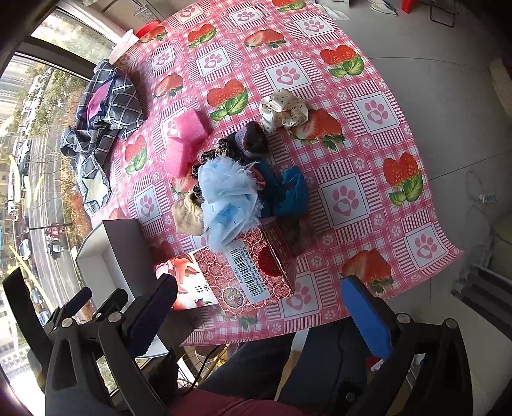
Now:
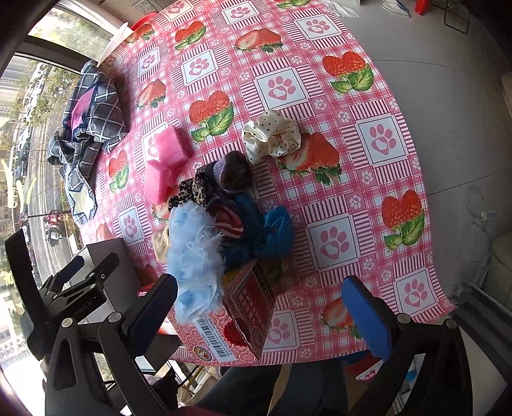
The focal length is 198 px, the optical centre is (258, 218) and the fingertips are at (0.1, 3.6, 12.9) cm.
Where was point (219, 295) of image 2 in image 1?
[258, 208]
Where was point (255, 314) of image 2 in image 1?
[284, 253]
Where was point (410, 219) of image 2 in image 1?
[409, 177]
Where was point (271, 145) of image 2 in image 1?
[284, 118]
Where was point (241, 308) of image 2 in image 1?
[272, 240]
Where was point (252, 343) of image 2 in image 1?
[286, 274]
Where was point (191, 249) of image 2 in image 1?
[230, 175]
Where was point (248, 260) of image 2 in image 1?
[270, 216]
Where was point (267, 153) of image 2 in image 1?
[280, 124]
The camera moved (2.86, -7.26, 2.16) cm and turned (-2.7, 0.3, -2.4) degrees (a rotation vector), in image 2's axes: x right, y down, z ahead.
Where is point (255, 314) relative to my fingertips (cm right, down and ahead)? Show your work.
Match in image 1: (284, 253)
Lens distortion: too large to triangulate
Depth ≈ 19.3 cm
Right of the camera ≈ -0.3 cm
Down from the camera ≈ 10.2 cm
Offset = (right, down, depth) - fingertips = (-0.3, 10.2, 19.3) - (0.1, 3.6, 12.9) = (-0.4, 6.6, 6.4) cm
Between the fingers? no
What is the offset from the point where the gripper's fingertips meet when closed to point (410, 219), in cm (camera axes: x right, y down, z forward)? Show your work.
Match in image 1: (409, 177)
Lens distortion: too large to triangulate
Depth ≈ 23.8 cm
Right of the camera ≈ 23.4 cm
Down from the camera ≈ 0.0 cm
Offset = (right, down, depth) - fingertips = (23.4, 0.0, 23.8) - (0.1, 3.6, 12.9) = (23.3, -3.6, 10.9) cm
Between the fingers? no
